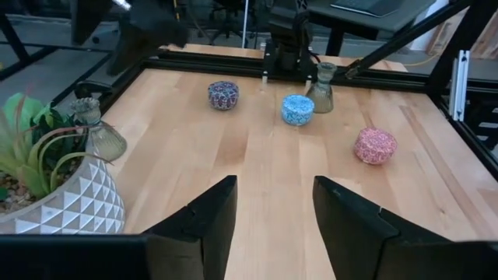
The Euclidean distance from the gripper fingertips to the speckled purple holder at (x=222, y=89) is 432mm.
